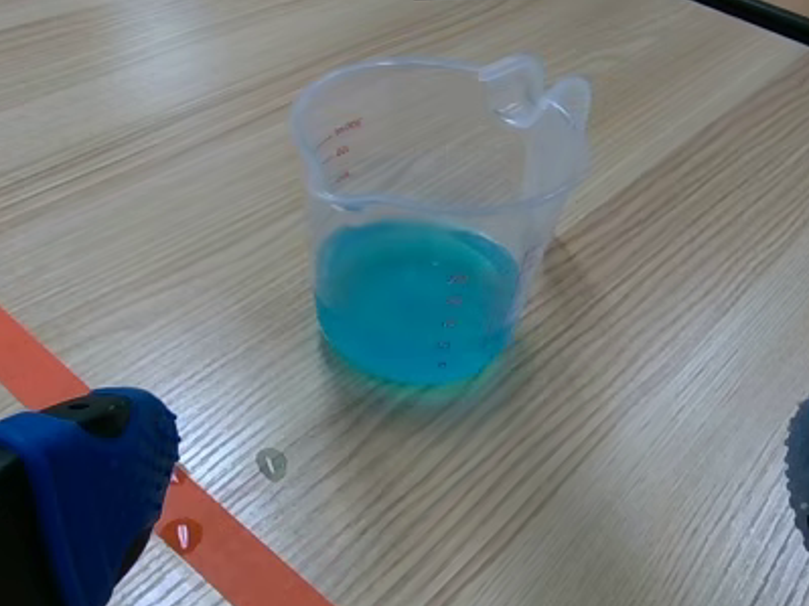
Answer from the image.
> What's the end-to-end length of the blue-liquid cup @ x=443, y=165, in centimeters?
11.4cm
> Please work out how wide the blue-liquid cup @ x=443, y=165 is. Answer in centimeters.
7.8cm
